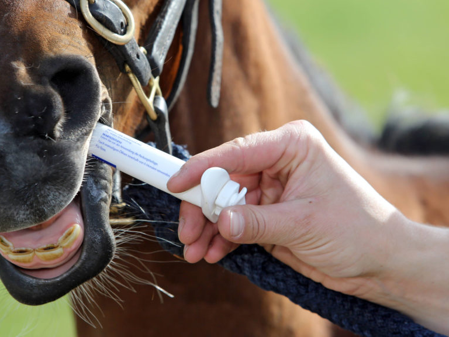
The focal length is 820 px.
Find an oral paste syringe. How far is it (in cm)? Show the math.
Location: (163, 170)
Edge pixels: (92, 138), (244, 203)
Apparent span = sqrt((244 - 92)^2 + (203 - 138)^2) = 165 px
Real span ≈ 10.7 cm
Depth = focal length * real span / apparent span = 820 * 10.7 / 165 = 53.2 cm
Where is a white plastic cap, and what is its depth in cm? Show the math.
Location: (219, 192)
Edge pixels: (216, 222), (221, 168)
Apparent span = sqrt((221 - 216)^2 + (222 - 168)^2) = 54 px
Real span ≈ 3.4 cm
Depth = focal length * real span / apparent span = 820 * 3.4 / 54 = 51.6 cm
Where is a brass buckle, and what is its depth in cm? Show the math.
Location: (142, 93)
Edge pixels: (127, 64), (156, 119)
Apparent span = sqrt((156 - 127)^2 + (119 - 64)^2) = 62 px
Real span ≈ 4.5 cm
Depth = focal length * real span / apparent span = 820 * 4.5 / 62 = 59.5 cm
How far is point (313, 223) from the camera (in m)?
0.53
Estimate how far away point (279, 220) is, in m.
0.52
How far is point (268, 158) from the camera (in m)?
0.54
